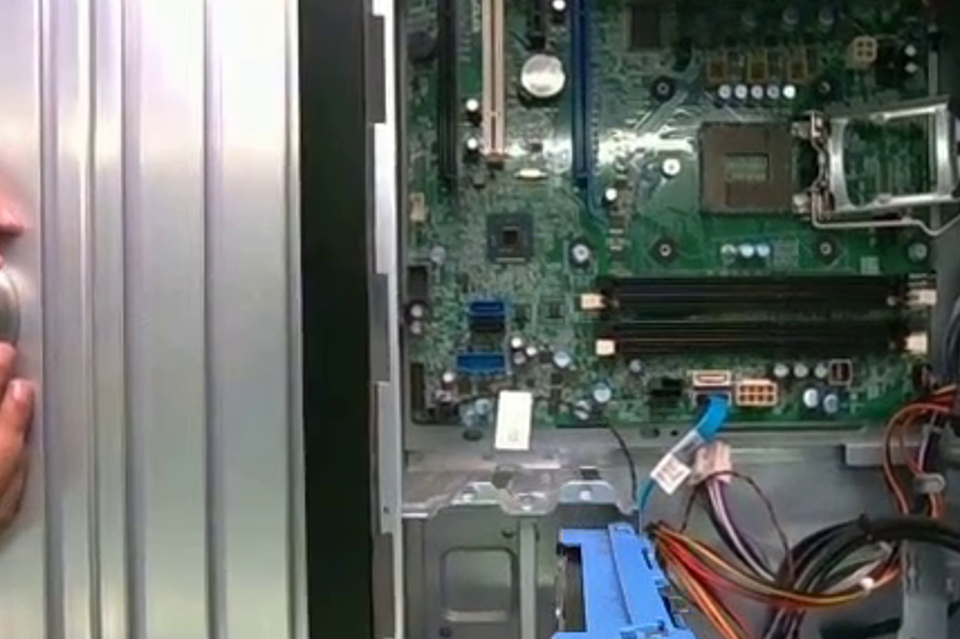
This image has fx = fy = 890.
[request] I'm about to grab the square chip @ <745, 158>. How wide is it in centimeters?
[reply] Around 4.1 centimeters
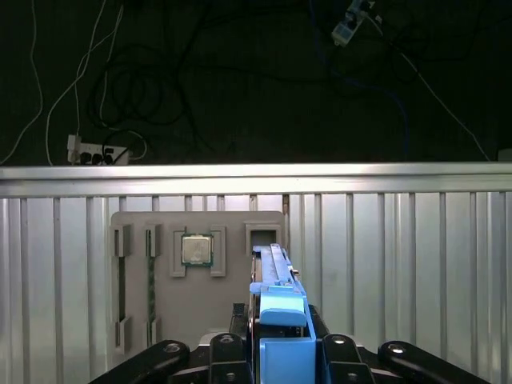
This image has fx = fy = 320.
[request] I'm about to grab the processor chip @ <196, 246>. How wide is it in centimeters?
[reply] Around 3.4 centimeters
